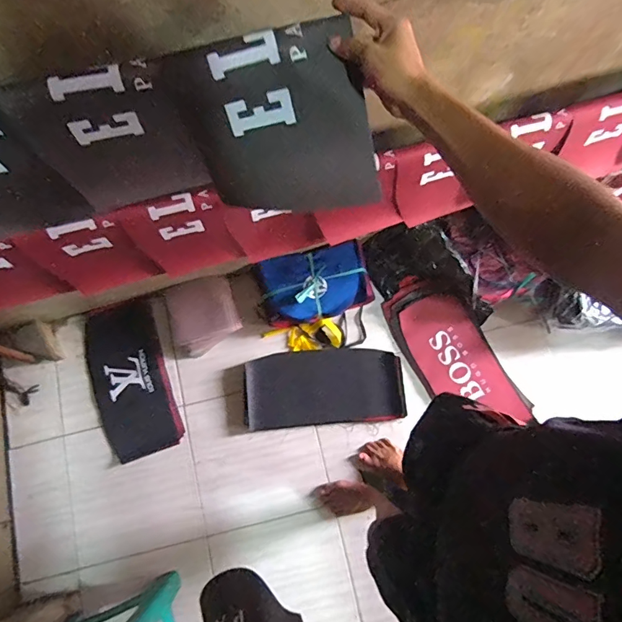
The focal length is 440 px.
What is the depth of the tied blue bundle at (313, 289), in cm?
142.5
